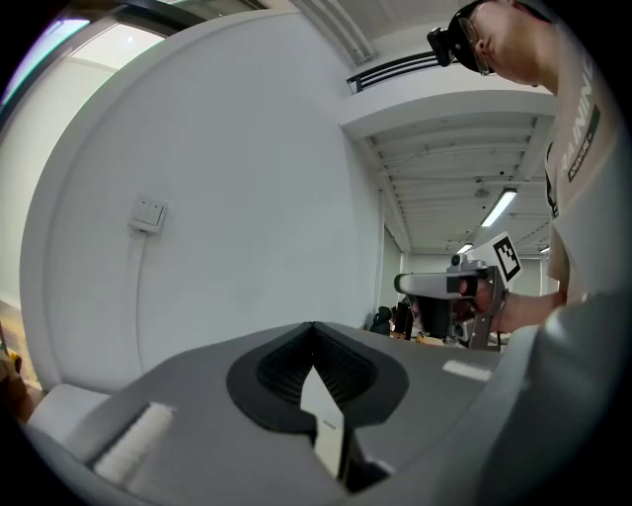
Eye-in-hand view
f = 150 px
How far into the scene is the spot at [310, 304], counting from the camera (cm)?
74.7 cm

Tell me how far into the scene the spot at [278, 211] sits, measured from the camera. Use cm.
60.0 cm

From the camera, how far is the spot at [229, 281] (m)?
0.441 m

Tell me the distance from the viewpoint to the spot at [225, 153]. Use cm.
40.9 cm

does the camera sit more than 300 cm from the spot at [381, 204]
no

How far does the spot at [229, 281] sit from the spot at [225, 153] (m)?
0.430 m

